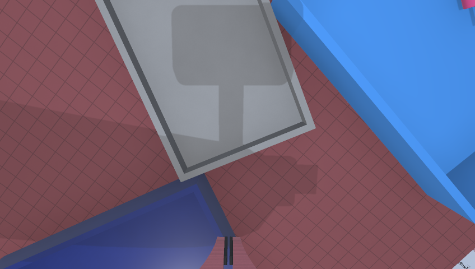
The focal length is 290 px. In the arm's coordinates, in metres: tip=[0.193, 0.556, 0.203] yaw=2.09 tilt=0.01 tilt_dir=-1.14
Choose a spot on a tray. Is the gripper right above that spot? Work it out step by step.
Tray: pixel (209, 77)
Where the gripper would land: (231, 165)
Error right in the image ~ -0.020 m
Error up in the image ~ 0.080 m
Image right, in the arm's axes = (cos(yaw), sin(yaw)) = (cos(2.09), sin(2.09)) = (-0.496, 0.868)
Image up, in the arm's axes = (-sin(yaw), cos(yaw)) = (-0.868, -0.496)
Move = error right * image right + error up * image up = -0.020 * (-0.496, 0.868) + 0.080 * (-0.868, -0.496) = (-0.060, -0.057) m
Goal = tip + move = (0.193, 0.556) + (-0.060, -0.057) = (0.133, 0.499) m
Distance to move = sqrt((-0.060)**2 + (-0.057)**2) = 0.083 m
Lined up (within 0.02 m)? 0.083 >= 0.02, so no
